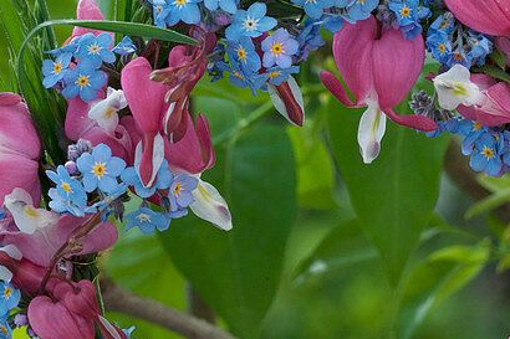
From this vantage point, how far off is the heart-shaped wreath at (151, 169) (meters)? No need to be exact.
0.34
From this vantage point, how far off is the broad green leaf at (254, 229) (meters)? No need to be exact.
0.49
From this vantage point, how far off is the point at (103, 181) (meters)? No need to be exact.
0.34
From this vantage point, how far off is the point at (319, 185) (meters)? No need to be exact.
0.60
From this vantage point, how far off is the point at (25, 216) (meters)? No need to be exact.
0.35
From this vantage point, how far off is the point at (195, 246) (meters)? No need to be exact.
0.49
